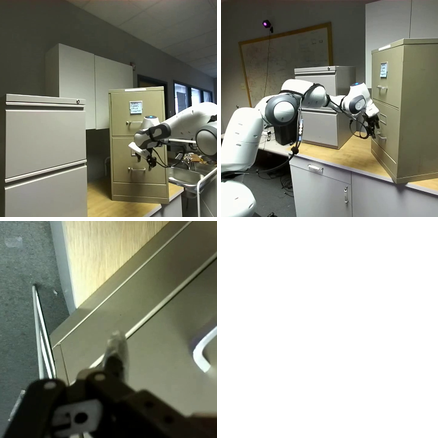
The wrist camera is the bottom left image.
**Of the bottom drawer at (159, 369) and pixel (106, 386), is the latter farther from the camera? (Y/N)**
N

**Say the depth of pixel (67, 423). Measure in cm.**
12 cm

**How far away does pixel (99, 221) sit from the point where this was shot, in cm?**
38 cm

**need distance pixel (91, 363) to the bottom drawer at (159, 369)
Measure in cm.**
10 cm

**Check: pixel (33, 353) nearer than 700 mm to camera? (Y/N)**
N

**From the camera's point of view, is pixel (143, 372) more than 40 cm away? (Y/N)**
N

